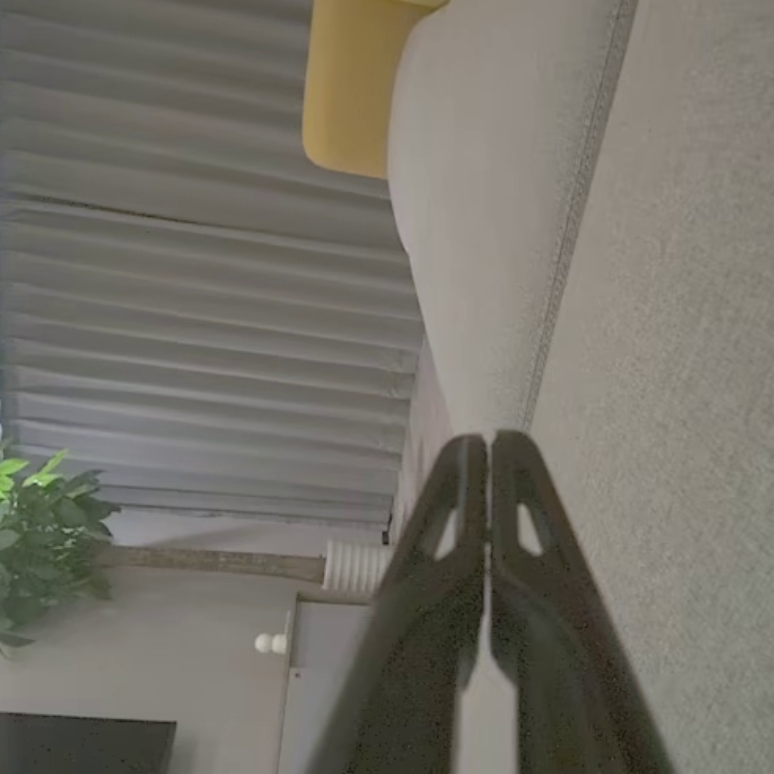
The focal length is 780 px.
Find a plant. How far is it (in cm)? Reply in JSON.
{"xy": [21, 532], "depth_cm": 333.0}
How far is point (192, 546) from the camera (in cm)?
368.3
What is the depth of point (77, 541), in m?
3.487
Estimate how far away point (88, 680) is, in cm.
304.8
